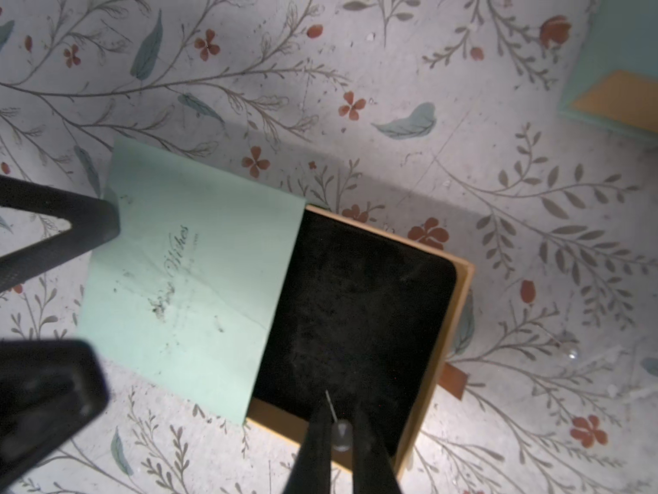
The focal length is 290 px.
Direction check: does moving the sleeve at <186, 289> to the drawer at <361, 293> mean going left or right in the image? right
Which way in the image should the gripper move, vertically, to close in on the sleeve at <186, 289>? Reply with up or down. up
